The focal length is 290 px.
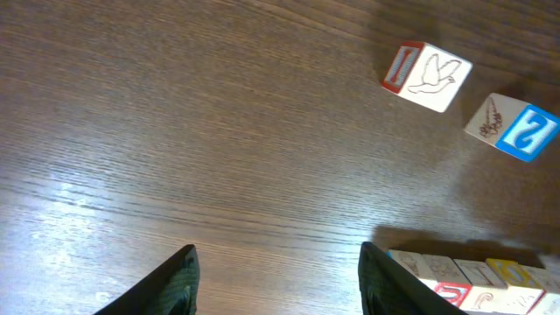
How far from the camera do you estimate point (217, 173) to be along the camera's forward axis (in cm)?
20.9

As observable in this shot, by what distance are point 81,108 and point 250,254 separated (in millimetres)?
165

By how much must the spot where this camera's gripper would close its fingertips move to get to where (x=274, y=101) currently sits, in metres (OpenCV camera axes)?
(-0.003, -0.071, 0.092)

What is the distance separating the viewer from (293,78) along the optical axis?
182mm

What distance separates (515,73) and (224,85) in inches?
7.51

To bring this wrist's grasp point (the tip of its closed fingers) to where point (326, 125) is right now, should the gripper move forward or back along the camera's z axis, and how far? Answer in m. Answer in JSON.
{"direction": "forward", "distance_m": 0.100}

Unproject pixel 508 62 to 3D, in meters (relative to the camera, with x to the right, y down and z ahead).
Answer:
(0.147, -0.062, 0.181)

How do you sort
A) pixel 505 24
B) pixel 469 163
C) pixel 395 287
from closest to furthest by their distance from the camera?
pixel 395 287
pixel 505 24
pixel 469 163

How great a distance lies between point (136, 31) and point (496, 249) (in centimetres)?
32.7

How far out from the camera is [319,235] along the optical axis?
0.235m

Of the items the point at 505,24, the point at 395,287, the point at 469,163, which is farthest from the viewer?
the point at 469,163

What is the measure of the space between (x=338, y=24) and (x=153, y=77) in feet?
0.391

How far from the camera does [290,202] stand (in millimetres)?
221

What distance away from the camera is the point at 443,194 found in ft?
0.728

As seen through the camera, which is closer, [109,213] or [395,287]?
[395,287]

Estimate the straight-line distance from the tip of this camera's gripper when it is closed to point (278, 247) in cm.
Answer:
14.9

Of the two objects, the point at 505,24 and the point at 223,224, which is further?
the point at 223,224

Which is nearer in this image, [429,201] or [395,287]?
[395,287]

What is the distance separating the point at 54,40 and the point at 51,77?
0.077 ft

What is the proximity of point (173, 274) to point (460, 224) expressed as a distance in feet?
0.791

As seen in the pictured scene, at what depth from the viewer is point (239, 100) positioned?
18.7 centimetres

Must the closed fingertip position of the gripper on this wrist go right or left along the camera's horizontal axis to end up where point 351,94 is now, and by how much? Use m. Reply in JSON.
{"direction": "right", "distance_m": 0.048}

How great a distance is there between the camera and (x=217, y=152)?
202mm

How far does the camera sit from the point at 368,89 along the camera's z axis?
0.186 meters

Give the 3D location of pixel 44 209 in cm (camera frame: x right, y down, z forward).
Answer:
(-18.3, 4.0, 21.8)

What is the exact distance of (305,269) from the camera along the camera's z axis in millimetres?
250

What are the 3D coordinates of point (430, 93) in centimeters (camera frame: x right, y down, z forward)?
(8.4, -3.6, 15.8)
